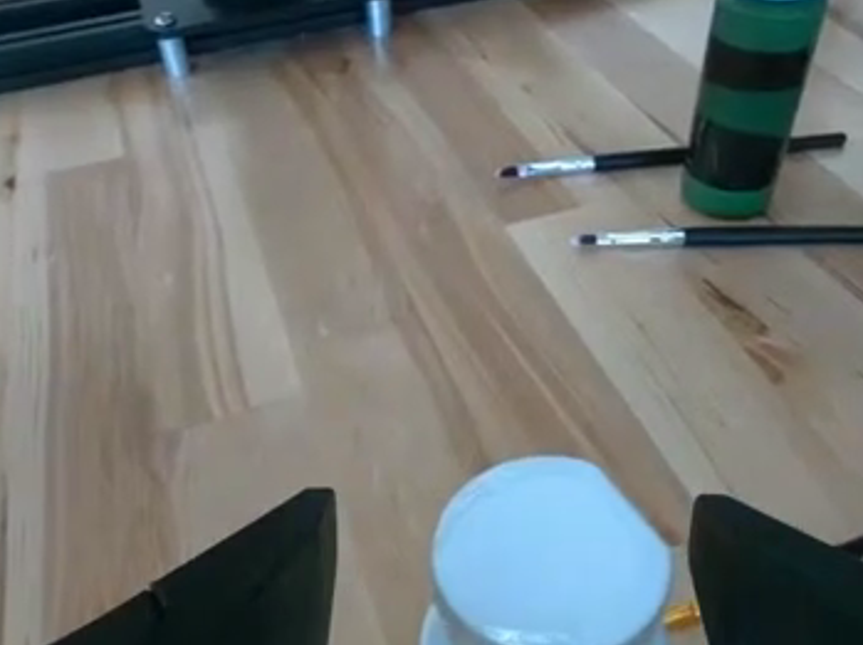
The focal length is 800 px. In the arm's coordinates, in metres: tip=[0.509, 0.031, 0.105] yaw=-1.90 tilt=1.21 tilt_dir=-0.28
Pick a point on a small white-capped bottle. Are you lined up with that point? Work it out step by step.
Small white-capped bottle: at (547, 626)
Spot straight below the gripper: (521, 543)
Error right in the picture ≈ 0.002 m
Error up in the picture ≈ -0.021 m
Picture right, in the arm's axes = (cos(yaw), sin(yaw)) = (cos(-1.90), sin(-1.90)) = (-0.323, -0.946)
Picture up, in the arm's axes = (-sin(yaw), cos(yaw)) = (0.946, -0.323)
Move = error right · picture right + error up · picture up = 0.002 · (-0.323, -0.946) + (-0.021) · (0.946, -0.323) = (-0.021, 0.005) m
Goal = tip + move = (0.509, 0.031) + (-0.021, 0.005) = (0.488, 0.036) m
Distance to move = √((-0.021)² + 0.005²) = 0.022 m
Lined up (within 0.02 m)? 0.022 ≥ 0.02, so no
